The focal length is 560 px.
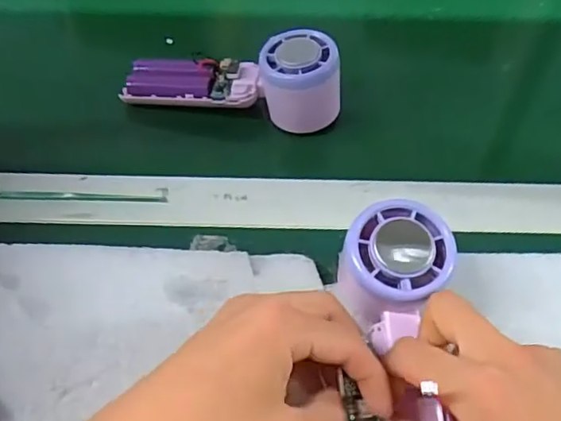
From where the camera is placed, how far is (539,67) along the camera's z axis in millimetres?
809

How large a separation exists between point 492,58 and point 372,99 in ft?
0.619

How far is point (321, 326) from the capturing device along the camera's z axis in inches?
9.52

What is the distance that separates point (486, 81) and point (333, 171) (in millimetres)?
279

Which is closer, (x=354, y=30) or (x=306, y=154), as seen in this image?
(x=354, y=30)

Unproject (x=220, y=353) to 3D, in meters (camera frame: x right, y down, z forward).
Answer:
(-0.024, 0.057, 0.225)

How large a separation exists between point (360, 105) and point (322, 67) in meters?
0.544

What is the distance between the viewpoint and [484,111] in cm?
87.4

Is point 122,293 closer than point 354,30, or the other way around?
point 122,293

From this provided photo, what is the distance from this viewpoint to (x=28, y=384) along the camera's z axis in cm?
29.6

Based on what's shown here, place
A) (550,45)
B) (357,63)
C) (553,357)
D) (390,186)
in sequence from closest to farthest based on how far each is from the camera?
(553,357)
(390,186)
(550,45)
(357,63)

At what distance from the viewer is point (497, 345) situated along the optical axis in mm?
246

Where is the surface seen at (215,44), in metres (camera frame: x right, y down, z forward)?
(-0.092, -0.237, 0.797)

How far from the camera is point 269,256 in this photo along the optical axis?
0.347 m

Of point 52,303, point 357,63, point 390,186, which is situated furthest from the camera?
point 357,63

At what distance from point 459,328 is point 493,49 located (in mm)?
683

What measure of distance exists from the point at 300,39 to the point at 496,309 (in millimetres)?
225

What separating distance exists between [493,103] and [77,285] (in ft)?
2.394

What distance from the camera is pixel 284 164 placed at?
3.138 feet

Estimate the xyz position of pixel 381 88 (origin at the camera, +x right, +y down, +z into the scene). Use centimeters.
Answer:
(16.2, -19.6, 89.9)

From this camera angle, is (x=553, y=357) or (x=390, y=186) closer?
(x=553, y=357)

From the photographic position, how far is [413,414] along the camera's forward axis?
0.266 meters

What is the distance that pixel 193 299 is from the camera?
32.8 centimetres
